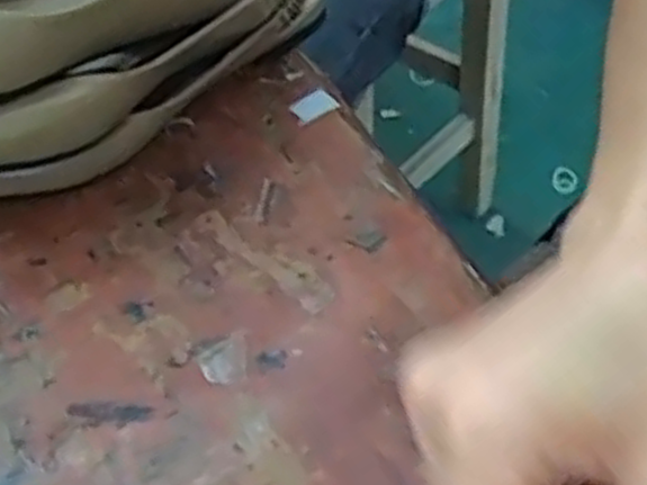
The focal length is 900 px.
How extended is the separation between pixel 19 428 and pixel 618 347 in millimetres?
240

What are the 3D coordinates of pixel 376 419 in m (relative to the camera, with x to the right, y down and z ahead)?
(0.020, 0.068, 0.356)

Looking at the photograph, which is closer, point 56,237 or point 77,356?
point 77,356

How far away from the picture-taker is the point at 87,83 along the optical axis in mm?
384

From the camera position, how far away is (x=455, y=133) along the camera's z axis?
1179mm

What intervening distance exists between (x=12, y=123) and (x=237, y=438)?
0.531ft

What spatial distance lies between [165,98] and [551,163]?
1233 mm

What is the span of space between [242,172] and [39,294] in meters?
0.114

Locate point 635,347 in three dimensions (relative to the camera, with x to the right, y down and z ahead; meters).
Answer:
(0.071, 0.024, 0.214)

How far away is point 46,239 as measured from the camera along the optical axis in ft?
1.373

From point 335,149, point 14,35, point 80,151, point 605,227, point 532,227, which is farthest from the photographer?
point 532,227

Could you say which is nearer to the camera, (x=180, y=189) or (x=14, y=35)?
(x=14, y=35)

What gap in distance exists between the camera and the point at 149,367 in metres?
0.373

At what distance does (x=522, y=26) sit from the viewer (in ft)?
4.990

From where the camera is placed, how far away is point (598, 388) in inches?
8.29

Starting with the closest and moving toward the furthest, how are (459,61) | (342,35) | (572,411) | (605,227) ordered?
(572,411)
(605,227)
(342,35)
(459,61)

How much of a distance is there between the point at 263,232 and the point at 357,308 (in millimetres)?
63

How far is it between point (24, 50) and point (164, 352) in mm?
140

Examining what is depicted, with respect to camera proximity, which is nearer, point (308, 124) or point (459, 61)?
point (308, 124)

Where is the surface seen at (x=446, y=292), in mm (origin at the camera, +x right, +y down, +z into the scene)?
(52, 21, 392)

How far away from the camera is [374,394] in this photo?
0.362m

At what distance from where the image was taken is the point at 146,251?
41.5 centimetres

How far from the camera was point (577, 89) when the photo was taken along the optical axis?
157.6 cm
